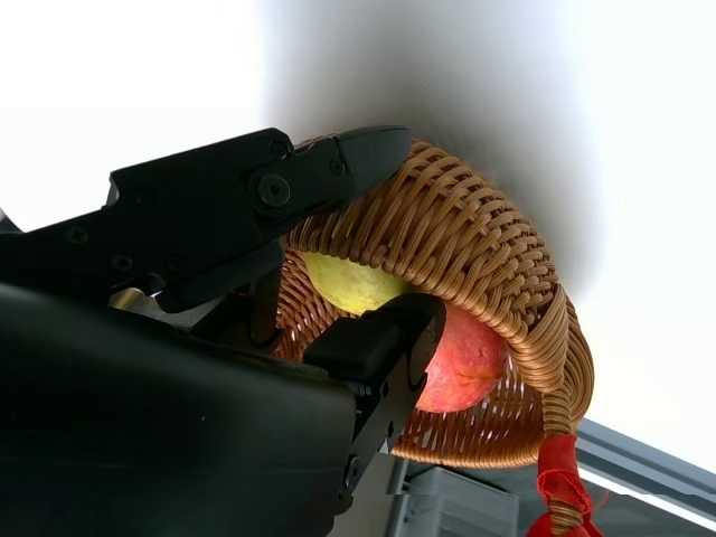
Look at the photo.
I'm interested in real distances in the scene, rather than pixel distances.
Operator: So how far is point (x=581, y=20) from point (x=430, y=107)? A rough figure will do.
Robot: 0.06 m.
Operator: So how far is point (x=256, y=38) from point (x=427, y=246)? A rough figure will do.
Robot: 0.11 m.
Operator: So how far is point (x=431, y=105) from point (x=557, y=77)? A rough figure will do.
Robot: 0.04 m.
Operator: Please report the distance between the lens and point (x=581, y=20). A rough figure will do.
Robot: 0.13 m.
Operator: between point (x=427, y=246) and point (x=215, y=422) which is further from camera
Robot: Point (x=427, y=246).
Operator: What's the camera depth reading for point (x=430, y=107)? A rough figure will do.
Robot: 0.17 m.
